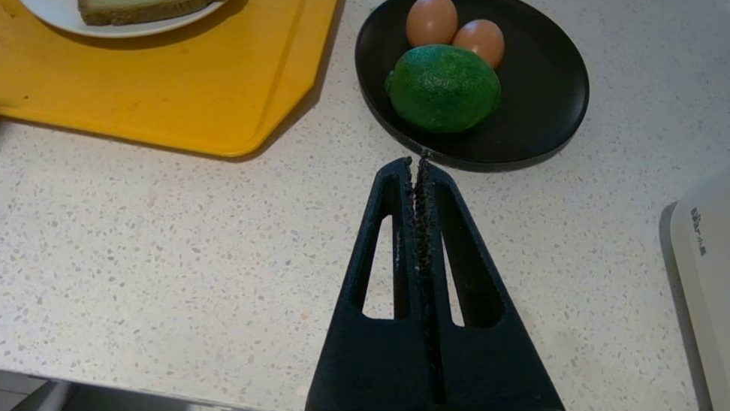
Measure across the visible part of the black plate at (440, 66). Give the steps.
Actual size ≈ 19.9 cm
Opposite edges: (358, 39), (583, 114)
Size in the image = sqrt((583 - 358)^2 + (114 - 39)^2) = 237 px
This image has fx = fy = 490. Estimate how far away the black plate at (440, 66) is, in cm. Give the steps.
Distance from the camera = focal length * actual size / size in the image = 490 * 19.9 / 237 = 41.1 cm
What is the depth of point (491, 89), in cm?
34.8
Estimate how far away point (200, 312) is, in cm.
31.2
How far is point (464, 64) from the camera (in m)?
0.341
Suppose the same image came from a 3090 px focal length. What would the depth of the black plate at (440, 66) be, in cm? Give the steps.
Distance from the camera = focal length * actual size / size in the image = 3090 * 19.9 / 237 = 259.5 cm
